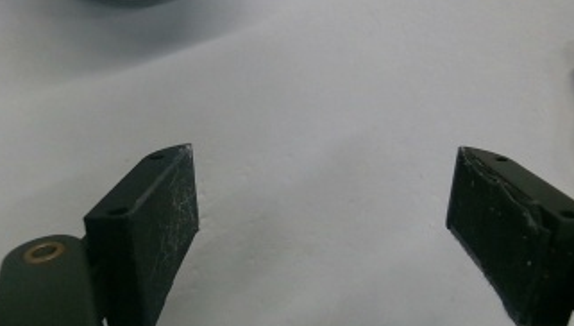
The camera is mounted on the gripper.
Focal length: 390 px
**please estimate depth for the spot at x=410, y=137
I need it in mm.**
167 millimeters

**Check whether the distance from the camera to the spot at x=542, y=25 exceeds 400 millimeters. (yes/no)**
no

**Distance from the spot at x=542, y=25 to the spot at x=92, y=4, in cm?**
23.4 centimeters

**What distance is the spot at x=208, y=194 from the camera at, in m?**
0.139 meters

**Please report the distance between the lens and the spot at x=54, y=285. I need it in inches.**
2.4 inches

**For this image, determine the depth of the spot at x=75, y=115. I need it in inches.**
5.7 inches

